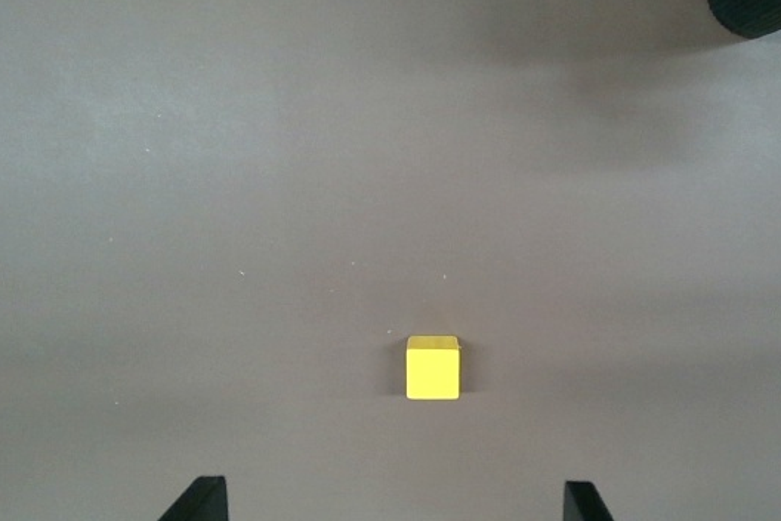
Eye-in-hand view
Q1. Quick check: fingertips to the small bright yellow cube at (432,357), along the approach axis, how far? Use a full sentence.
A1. In the pointing direction, the distance still to close between the jaws and the small bright yellow cube at (432,357) is 36.7cm.

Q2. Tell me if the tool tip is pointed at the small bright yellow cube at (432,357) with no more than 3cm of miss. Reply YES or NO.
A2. NO

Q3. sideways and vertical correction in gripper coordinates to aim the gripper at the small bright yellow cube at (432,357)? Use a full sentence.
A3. In the gripper frame, pointing the fingers straight at the small bright yellow cube at (432,357) calls for a shift of 0.9cm to the right and 4.9cm down.

